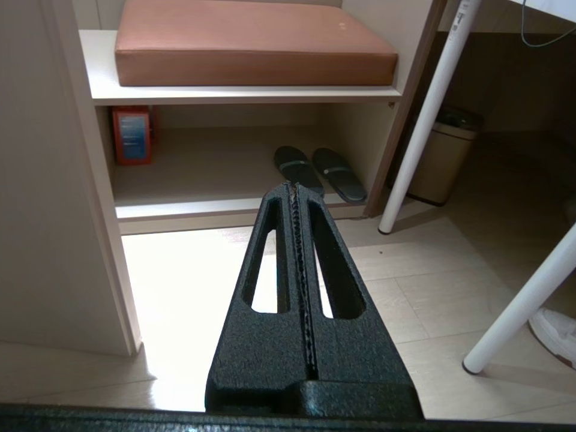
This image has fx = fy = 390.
For the spot at x=222, y=213 and the spot at x=430, y=175, which is farther from the camera?
the spot at x=430, y=175

If I'm looking through this camera, how far away is the spot at x=254, y=157?
1.36 metres

Estimate the camera's range to the spot at x=549, y=180.
1.60 metres

